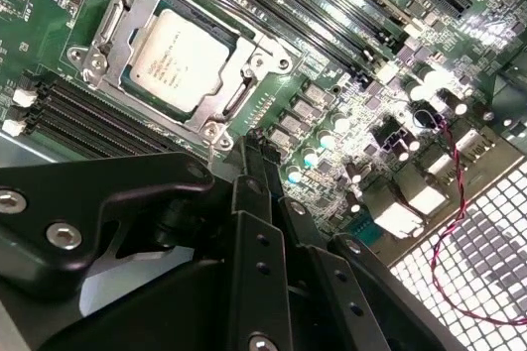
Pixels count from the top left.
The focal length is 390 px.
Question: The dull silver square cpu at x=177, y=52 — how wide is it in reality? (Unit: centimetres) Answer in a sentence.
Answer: The dull silver square cpu at x=177, y=52 has a width of 4.2cm.

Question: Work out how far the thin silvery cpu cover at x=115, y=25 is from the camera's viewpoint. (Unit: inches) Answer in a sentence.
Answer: The distance from the camera to the thin silvery cpu cover at x=115, y=25 is 7.6in.

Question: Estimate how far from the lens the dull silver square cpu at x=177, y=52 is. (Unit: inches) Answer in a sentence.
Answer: The distance between the lens and the dull silver square cpu at x=177, y=52 is 7.7in.

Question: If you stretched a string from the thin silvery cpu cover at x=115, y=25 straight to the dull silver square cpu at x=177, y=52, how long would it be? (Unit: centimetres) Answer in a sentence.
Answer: The 3D distance between the thin silvery cpu cover at x=115, y=25 and the dull silver square cpu at x=177, y=52 comes to 3.2cm.

